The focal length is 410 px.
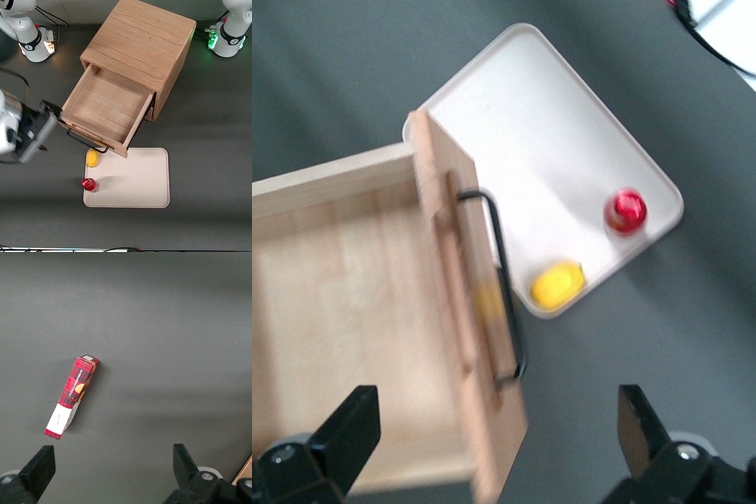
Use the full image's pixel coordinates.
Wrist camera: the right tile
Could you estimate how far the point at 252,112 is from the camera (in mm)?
725

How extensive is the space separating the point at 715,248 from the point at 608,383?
24.5cm

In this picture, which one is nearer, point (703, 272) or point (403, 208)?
point (403, 208)

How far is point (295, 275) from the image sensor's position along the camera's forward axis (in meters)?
0.425

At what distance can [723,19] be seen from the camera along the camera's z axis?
569mm

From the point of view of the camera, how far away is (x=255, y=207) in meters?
0.399

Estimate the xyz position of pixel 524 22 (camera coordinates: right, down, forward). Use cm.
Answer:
(3.3, -35.6, 62.8)

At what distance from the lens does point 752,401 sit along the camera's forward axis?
0.540 metres

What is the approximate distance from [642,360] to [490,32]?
550mm

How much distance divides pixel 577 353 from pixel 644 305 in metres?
0.119

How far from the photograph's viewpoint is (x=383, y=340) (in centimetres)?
40.2

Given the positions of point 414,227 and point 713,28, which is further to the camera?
point 713,28

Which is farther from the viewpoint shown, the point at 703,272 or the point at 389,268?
the point at 703,272

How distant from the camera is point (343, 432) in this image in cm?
11.3

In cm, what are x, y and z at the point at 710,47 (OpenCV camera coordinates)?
(29.7, -29.5, 57.2)

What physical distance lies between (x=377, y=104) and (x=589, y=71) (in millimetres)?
346

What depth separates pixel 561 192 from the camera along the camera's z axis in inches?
23.97
